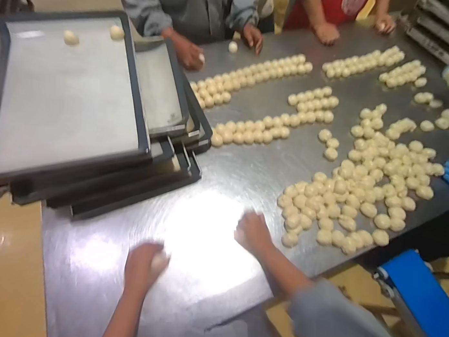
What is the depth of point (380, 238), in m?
0.667
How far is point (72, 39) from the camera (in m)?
0.677
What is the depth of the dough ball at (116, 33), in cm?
71.4
